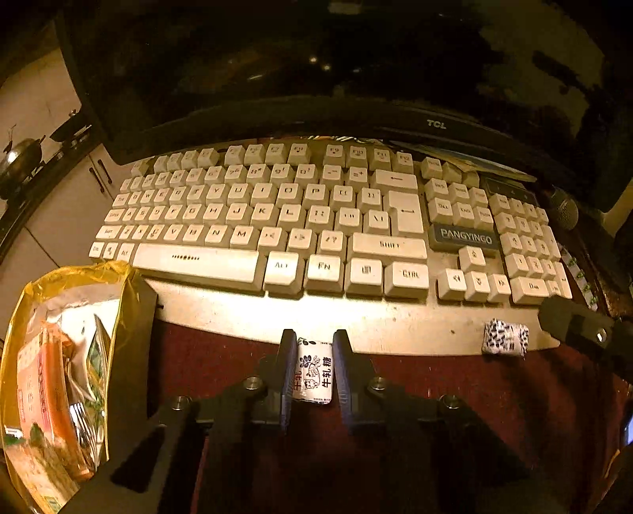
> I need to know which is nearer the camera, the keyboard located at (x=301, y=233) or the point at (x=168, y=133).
keyboard located at (x=301, y=233)
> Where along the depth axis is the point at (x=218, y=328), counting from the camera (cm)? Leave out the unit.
14.1
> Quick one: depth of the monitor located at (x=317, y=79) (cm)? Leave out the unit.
14.5
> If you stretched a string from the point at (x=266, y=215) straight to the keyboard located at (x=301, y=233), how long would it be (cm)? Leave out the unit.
2.9
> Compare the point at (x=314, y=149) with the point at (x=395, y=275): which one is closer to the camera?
point at (x=395, y=275)
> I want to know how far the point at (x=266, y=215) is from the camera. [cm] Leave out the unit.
15.4
